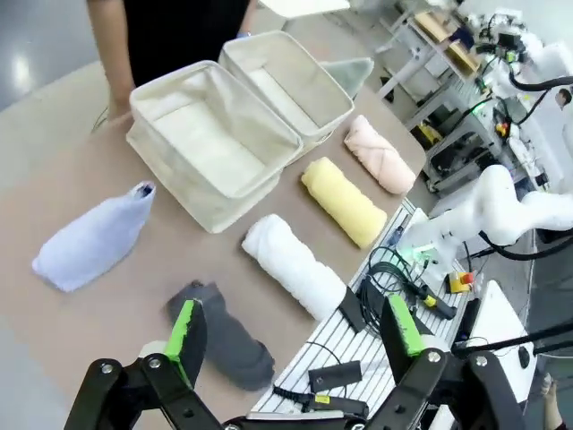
Looking through the camera, pixel (467, 109) is about 1.90 meters away.
Looking through the camera, pixel (550, 152) is about 1.77 meters away.
Looking through the camera, pixel (402, 101) is about 2.94 meters away.
Looking through the camera, pixel (218, 83) is about 0.63 meters away.
Looking through the camera, pixel (192, 413) is about 0.08 meters away.
